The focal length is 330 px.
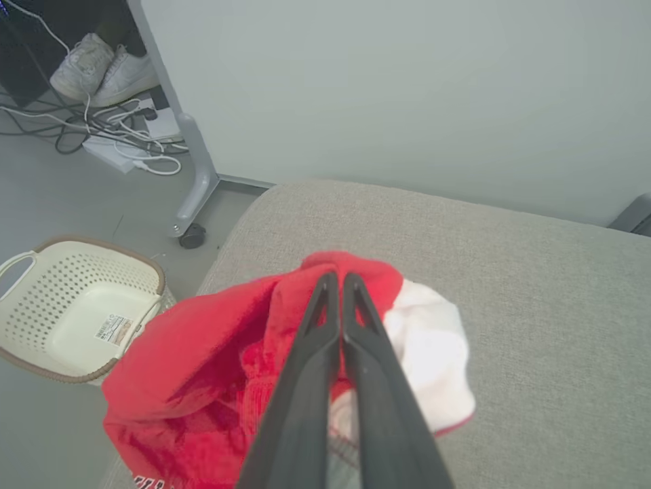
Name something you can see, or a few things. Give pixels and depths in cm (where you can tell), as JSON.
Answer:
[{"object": "garment", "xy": [198, 366]}, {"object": "cream laundry basket", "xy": [59, 291], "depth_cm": 70.0}]

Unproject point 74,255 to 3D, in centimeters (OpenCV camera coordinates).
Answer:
(-51.1, 2.3, 69.3)

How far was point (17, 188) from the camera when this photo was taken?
0.946 metres

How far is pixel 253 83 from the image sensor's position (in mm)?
600

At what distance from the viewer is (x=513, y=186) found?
619mm

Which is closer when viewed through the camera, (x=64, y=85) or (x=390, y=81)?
(x=390, y=81)

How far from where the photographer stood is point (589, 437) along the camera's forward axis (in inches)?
8.84

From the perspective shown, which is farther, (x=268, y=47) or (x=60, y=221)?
(x=60, y=221)

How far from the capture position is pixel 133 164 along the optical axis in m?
0.989

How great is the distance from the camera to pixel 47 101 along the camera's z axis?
1.141 meters

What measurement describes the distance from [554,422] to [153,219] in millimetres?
911

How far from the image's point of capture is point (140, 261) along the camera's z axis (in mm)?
623

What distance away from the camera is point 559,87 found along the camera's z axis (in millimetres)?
468

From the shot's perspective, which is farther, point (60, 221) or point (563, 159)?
point (60, 221)

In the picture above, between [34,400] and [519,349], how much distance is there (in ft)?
2.571

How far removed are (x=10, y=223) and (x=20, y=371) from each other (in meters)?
0.450

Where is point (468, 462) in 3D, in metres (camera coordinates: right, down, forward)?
(0.103, 0.158, 0.223)

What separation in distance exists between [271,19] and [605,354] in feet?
1.940
